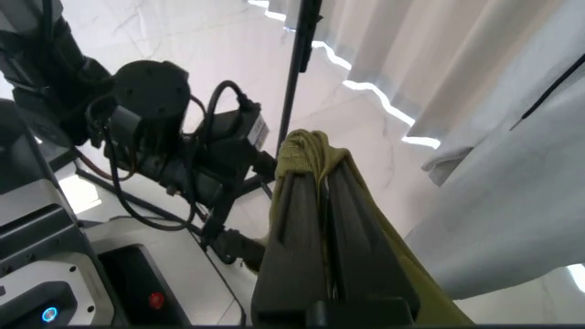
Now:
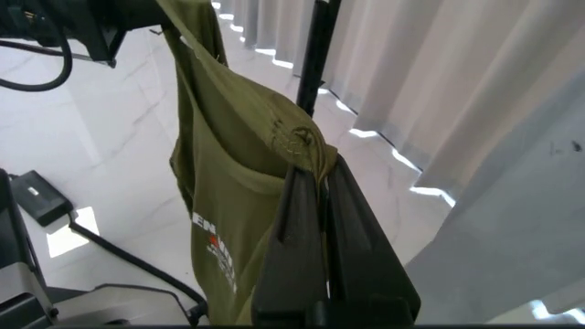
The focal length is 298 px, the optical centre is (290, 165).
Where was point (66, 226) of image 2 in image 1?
[73, 172]
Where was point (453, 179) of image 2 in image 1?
[444, 128]
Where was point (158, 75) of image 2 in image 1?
[149, 27]
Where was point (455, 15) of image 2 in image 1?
out of view
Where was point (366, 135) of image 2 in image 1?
[361, 87]
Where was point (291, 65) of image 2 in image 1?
[284, 17]
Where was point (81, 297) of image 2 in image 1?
[97, 227]
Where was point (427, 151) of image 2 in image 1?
[418, 102]
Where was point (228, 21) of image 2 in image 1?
out of view
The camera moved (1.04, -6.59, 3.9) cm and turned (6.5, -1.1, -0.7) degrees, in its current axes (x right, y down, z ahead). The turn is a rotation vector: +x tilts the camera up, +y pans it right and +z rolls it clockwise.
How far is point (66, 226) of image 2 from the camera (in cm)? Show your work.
In image 1: (73, 172)
Lens distortion: small
With the camera's turn undone = (73, 172) rotated by (-6.5, 1.1, 0.7) degrees = (80, 203)
Parallax in y = 203 − 226 = -23 px
Pixels from centre = 203 − 165 = 38 px
Depth = (focal length × move down − pixels from centre × move ahead) / parallax = (298 × (-6.59) − 38 × 3.9) / (-23) = (-1963.82 − 148.2) / (-23) = -2112.02 / (-23) = 91.8 cm
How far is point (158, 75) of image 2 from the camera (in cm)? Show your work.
In image 1: (149, 27)
Lens distortion: small
With the camera's turn undone = (149, 27) rotated by (-6.5, 1.1, 0.7) degrees = (163, 66)
Parallax in y = 66 − 75 = -9 px, too small to triangulate
Estimated depth ≈ 154.5 cm
